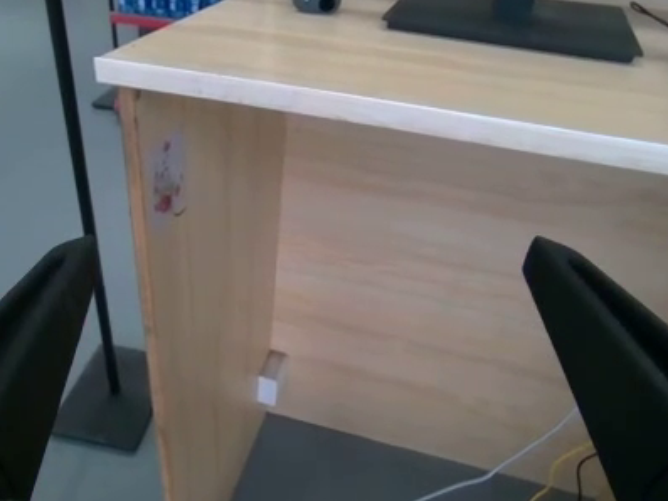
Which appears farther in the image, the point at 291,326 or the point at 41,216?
the point at 41,216

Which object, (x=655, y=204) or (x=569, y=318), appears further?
(x=655, y=204)

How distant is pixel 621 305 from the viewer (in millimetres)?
110

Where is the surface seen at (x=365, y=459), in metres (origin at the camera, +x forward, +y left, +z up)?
(1.138, -0.066, -0.443)

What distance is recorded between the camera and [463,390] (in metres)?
1.073

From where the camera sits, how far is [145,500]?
3.364 ft

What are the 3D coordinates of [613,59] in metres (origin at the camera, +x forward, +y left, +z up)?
(0.499, -0.239, 0.164)

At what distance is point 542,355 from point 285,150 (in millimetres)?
579

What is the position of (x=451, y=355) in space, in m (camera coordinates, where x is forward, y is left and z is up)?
(1.031, -0.216, -0.197)

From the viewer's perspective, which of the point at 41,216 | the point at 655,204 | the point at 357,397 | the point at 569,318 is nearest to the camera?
the point at 569,318

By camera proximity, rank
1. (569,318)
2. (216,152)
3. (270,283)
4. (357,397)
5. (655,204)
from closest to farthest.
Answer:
(569,318) → (216,152) → (655,204) → (270,283) → (357,397)

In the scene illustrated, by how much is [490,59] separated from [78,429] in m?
1.092

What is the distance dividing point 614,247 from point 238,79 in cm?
69.9

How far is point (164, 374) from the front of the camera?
0.638 m

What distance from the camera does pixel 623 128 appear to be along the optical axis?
0.373 m

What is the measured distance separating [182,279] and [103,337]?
64.7cm

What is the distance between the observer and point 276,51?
1.459ft

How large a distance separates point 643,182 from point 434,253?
307 millimetres

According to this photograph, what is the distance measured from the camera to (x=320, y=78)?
0.398 meters

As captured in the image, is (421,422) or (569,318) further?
(421,422)

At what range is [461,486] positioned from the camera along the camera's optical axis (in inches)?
44.02

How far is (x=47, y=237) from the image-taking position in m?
1.647

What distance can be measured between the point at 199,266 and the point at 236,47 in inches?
11.22
